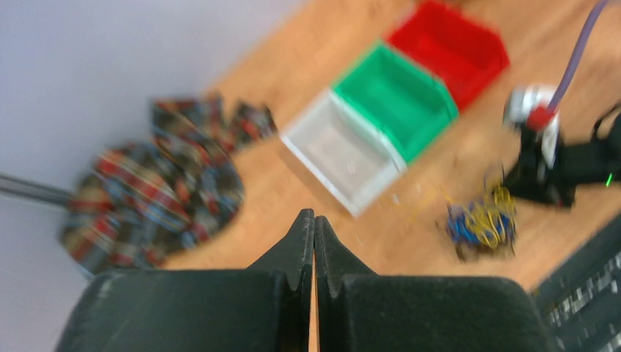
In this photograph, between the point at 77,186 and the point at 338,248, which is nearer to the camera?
the point at 338,248

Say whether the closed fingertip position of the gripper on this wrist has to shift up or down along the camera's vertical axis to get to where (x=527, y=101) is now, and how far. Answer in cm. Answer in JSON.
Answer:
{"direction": "up", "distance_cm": 10.0}

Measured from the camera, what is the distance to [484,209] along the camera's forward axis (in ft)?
1.385

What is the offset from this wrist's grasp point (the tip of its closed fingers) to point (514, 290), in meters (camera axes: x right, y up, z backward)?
(0.022, 0.006, 0.115)

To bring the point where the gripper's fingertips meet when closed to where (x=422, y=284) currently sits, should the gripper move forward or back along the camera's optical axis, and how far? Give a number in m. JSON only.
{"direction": "back", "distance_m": 0.115}

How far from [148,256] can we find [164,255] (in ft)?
0.111

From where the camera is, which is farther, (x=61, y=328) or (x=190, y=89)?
(x=190, y=89)

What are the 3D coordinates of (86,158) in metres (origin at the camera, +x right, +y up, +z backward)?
(-0.485, 0.045, -0.659)

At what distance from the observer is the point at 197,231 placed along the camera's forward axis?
0.586 meters

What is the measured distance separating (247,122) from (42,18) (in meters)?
0.343

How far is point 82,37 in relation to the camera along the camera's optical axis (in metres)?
0.505

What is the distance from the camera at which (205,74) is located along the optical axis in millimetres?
697

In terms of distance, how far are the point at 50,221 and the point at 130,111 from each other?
26.6 centimetres

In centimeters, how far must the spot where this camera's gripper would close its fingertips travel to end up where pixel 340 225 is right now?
40.3

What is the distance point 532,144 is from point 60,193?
85.0cm

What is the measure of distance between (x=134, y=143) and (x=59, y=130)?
124 mm

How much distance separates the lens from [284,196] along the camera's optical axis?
593 millimetres

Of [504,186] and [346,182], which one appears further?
[346,182]

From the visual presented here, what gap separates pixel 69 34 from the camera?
49.3cm

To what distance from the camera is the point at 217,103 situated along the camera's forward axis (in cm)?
69.6

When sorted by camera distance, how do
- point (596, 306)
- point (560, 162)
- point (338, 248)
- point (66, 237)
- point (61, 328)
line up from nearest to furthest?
1. point (338, 248)
2. point (560, 162)
3. point (596, 306)
4. point (61, 328)
5. point (66, 237)

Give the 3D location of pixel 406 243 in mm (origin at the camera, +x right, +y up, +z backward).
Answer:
(145, -104, -509)

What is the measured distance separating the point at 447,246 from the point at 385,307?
0.508 m

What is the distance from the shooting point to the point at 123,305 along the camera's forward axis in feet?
0.105

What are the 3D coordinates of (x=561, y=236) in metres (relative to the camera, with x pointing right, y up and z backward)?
(0.355, -0.083, -0.452)

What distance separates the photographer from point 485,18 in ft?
1.913

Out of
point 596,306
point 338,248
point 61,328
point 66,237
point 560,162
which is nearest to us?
point 338,248
